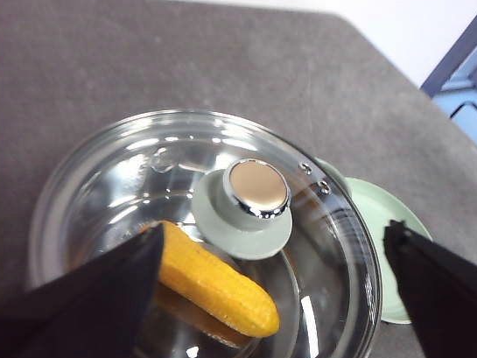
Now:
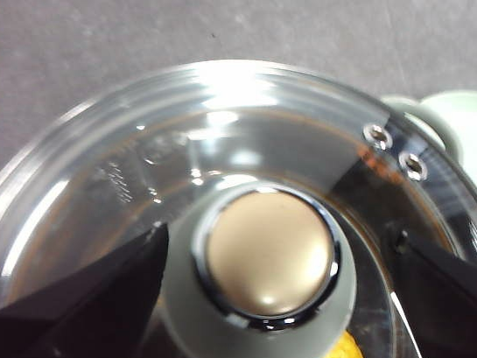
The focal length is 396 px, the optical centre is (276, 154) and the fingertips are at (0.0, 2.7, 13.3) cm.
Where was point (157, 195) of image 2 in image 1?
[149, 197]
